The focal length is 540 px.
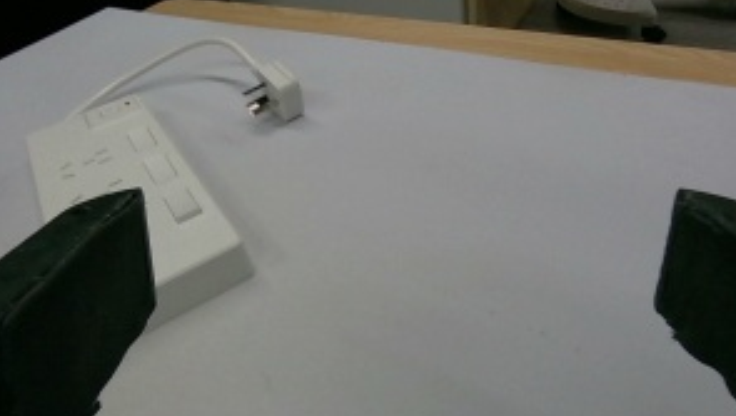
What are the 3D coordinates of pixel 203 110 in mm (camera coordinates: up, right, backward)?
(77, -130, -421)

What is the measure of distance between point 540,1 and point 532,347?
6.594 ft

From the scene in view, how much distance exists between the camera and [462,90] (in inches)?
15.50

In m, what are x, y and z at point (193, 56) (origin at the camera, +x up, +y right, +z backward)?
(0.146, -0.167, -0.506)

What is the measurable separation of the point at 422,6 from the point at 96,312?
1.621 meters

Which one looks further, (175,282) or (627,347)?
(175,282)

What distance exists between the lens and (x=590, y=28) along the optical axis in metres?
1.752

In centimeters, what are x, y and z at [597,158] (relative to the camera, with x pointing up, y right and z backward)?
(2.9, 13.3, -31.6)

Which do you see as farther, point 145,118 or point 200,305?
point 145,118

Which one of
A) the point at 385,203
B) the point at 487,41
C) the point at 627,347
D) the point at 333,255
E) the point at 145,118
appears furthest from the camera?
the point at 487,41

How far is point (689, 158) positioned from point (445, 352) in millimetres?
187

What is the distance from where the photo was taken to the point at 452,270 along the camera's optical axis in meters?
0.266

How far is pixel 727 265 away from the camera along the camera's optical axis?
0.259ft

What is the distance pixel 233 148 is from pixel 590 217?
0.233 meters

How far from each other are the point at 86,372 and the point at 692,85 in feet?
1.302

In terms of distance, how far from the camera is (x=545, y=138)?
1.107 feet

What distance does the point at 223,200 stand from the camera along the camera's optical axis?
33.1cm

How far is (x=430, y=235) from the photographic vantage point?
0.286 metres

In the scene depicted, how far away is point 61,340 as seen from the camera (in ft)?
0.224

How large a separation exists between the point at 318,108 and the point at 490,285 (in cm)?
20.6

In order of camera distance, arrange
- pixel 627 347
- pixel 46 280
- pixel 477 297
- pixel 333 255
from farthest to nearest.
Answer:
1. pixel 333 255
2. pixel 477 297
3. pixel 627 347
4. pixel 46 280

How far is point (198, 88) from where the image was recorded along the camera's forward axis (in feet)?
1.485

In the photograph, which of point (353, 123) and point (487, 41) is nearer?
point (353, 123)
